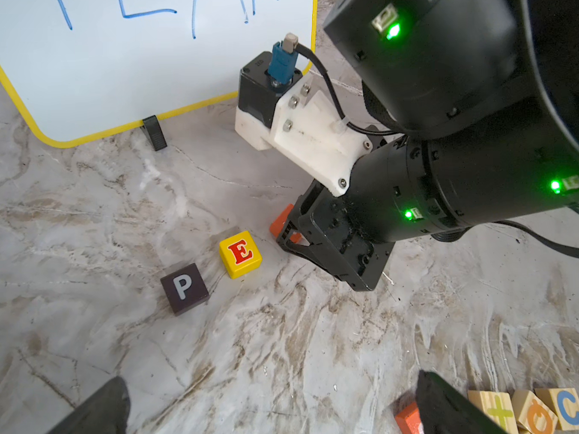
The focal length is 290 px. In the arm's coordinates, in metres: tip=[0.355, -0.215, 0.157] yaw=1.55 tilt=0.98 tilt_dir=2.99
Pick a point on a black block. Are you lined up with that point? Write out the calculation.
Black block: pixel (184, 286)
Where the gripper would land if lowered straight down: (240, 393)
Gap right in the picture ≈ -0.050 m
Gap up in the picture ≈ 0.070 m
Picture right, in the arm's axes = (cos(yaw), sin(yaw)) = (cos(1.55), sin(1.55)) = (0.021, 1.000)
Picture up, in the arm's axes = (-sin(yaw), cos(yaw)) = (-1.000, 0.021)
Move = gap right · picture right + gap up · picture up = -0.050 · (0.021, 1.000) + 0.070 · (-1.000, 0.021) = (-0.071, -0.049) m
New position = tip + move = (0.355, -0.215) + (-0.071, -0.049) = (0.284, -0.264) m
Length of the move = √((-0.071)² + (-0.049)²) = 0.086 m
Lined up (within 0.02 m)? 0.086 ≥ 0.02, so no
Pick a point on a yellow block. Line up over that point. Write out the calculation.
Yellow block: pixel (561, 400)
Where the gripper would land if lowered straight down: (240, 393)
Gap right in the picture ≈ 0.281 m
Gap up in the picture ≈ -0.007 m
Picture right, in the arm's axes = (cos(yaw), sin(yaw)) = (cos(1.55), sin(1.55)) = (0.021, 1.000)
Picture up, in the arm's axes = (-sin(yaw), cos(yaw)) = (-1.000, 0.021)
Move = gap right · picture right + gap up · picture up = 0.281 · (0.021, 1.000) + (-0.007) · (-1.000, 0.021) = (0.013, 0.281) m
New position = tip + move = (0.355, -0.215) + (0.013, 0.281) = (0.368, 0.066) m
Length of the move = √(0.013² + 0.281²) = 0.281 m
Lined up before the move (within 0.02 m)? 0.281 ≥ 0.02, so no
